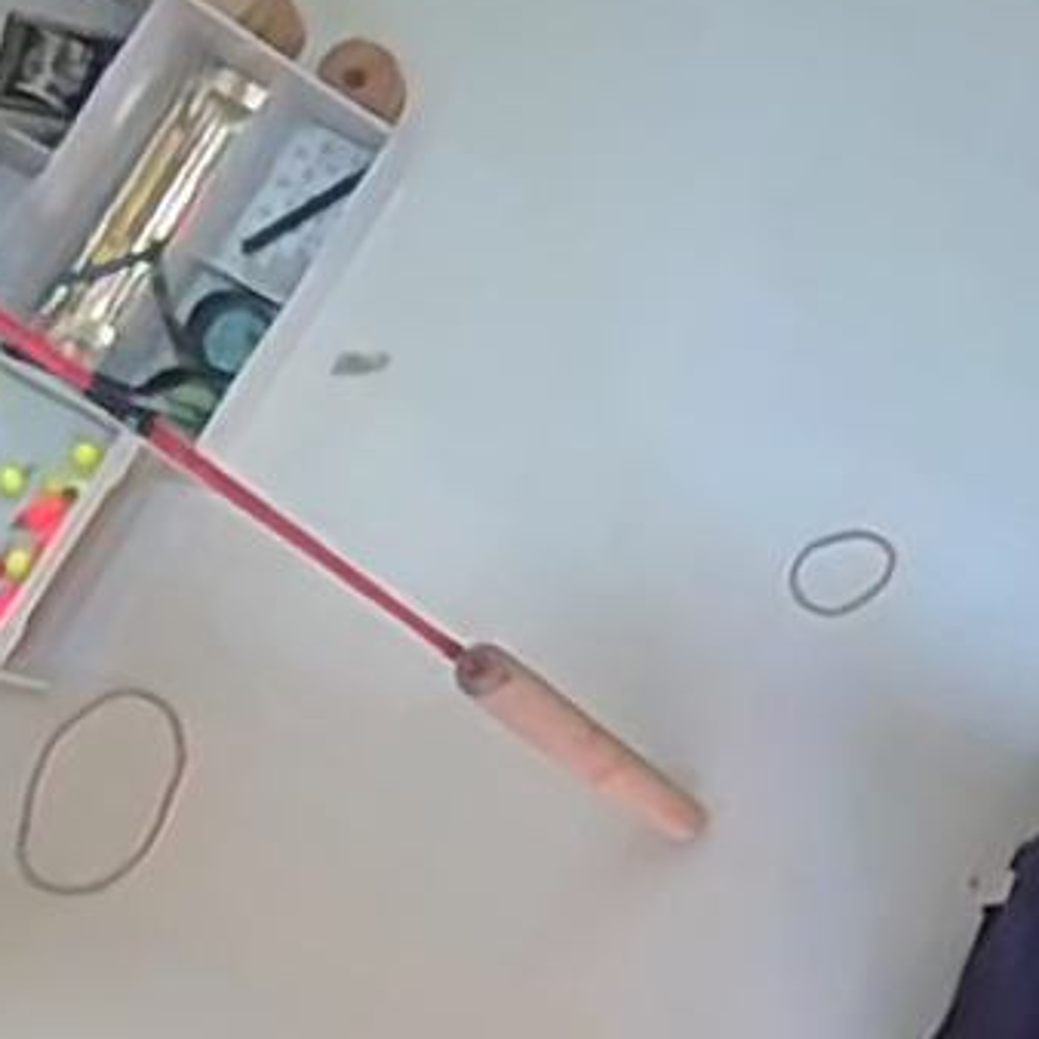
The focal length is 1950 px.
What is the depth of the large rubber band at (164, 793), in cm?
68.7
